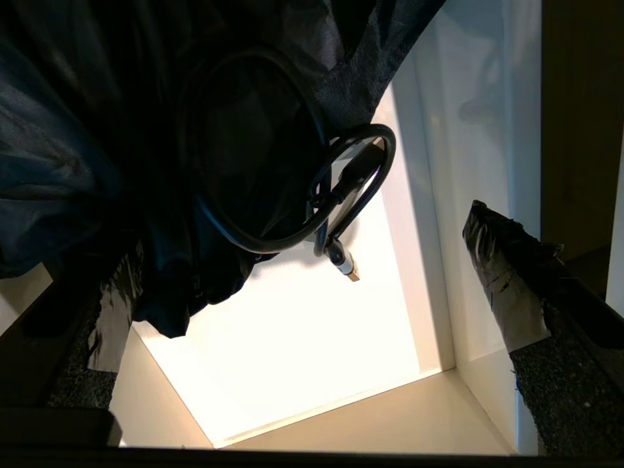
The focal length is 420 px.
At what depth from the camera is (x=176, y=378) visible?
25.1 cm

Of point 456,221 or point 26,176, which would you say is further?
point 456,221

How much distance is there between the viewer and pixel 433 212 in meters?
0.241

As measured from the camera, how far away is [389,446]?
0.921 ft

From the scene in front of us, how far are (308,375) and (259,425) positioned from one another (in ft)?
0.182

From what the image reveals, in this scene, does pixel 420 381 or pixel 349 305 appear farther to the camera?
pixel 420 381

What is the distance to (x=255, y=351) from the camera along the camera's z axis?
26.0 centimetres

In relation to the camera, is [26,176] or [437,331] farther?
[437,331]

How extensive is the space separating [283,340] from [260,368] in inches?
1.02

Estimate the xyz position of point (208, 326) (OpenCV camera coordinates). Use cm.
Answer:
(-6.1, 5.4, 24.1)

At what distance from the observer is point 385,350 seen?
0.945ft

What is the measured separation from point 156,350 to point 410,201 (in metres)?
0.167

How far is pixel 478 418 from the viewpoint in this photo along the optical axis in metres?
0.280

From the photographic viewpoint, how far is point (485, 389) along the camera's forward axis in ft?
0.892

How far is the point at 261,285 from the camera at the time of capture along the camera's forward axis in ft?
0.781

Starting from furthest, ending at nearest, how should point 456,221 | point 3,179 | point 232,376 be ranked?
point 232,376 > point 456,221 > point 3,179

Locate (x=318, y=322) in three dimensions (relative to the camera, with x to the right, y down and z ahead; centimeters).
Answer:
(0.3, 5.5, 26.1)

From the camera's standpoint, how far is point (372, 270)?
25.1cm

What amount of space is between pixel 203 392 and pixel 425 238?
0.168 metres

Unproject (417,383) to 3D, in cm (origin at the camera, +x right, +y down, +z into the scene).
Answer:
(7.6, 10.8, 30.9)

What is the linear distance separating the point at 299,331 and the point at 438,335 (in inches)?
3.88

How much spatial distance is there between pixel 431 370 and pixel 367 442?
6.9cm

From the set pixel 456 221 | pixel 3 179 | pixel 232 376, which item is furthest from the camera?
pixel 232 376
